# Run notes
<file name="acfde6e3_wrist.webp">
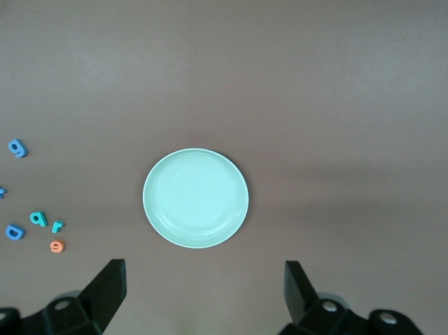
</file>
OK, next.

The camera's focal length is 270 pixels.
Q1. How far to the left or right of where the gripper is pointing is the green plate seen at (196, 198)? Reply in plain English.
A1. 4.3 cm to the left, approximately.

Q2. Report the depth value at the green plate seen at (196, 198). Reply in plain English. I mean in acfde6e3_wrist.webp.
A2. Looks like 53.0 cm.

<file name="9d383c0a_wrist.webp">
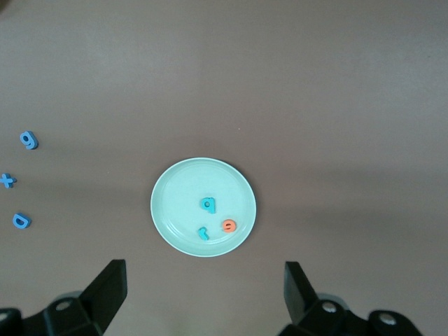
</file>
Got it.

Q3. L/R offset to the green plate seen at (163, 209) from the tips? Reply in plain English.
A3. Roughly 10.7 cm to the left for the green plate seen at (163, 209).

